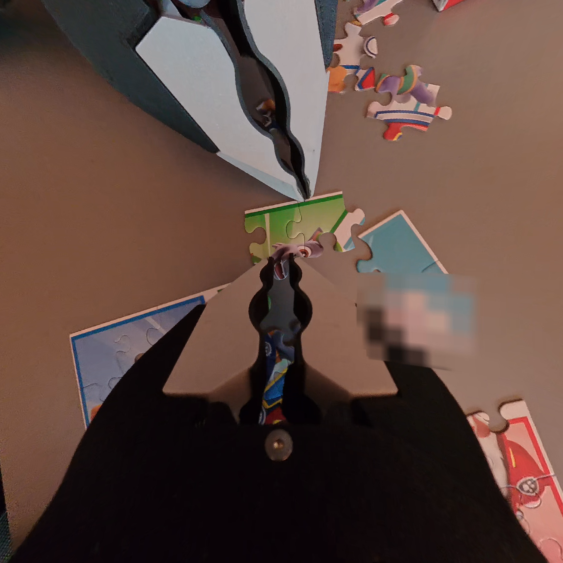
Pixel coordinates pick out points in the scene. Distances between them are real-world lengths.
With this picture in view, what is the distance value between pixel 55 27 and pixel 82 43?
0.216 m

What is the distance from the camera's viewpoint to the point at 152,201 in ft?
0.553

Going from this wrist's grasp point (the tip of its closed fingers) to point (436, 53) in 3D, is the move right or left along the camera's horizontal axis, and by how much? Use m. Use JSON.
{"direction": "right", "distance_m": 0.103}

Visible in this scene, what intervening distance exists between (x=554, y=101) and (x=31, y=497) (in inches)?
16.52

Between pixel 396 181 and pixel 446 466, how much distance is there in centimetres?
15.1

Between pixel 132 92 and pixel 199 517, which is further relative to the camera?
pixel 132 92

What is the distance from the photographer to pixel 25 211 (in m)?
0.178

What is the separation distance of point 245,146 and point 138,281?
11.7cm

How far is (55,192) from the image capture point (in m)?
0.177

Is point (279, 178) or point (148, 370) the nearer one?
point (148, 370)

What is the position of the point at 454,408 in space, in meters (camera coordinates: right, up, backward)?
(0.044, -0.032, -0.060)

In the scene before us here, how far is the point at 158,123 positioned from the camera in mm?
174

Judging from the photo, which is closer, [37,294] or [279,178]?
[279,178]

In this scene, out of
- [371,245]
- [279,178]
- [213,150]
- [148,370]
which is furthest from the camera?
[371,245]

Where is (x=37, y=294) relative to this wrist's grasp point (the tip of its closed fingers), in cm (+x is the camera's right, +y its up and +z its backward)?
(-17.6, -2.4, -1.8)

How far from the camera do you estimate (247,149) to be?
0.110 metres

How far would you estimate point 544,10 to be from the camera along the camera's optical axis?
0.498ft

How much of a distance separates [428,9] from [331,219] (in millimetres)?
159

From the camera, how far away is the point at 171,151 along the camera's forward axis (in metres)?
0.171

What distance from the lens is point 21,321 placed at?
0.169 metres

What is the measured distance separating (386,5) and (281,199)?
154 millimetres

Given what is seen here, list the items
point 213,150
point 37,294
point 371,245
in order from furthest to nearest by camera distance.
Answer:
point 37,294 → point 371,245 → point 213,150

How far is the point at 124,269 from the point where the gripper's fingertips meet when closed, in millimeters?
111

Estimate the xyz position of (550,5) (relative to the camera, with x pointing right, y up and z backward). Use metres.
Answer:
(0.173, 0.177, -0.152)

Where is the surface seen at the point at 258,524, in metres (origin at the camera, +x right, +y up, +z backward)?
(-0.004, -0.041, -0.040)

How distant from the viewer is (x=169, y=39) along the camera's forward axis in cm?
7.6

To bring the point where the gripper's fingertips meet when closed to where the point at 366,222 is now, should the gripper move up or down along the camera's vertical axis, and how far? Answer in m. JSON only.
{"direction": "up", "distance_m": 0.023}
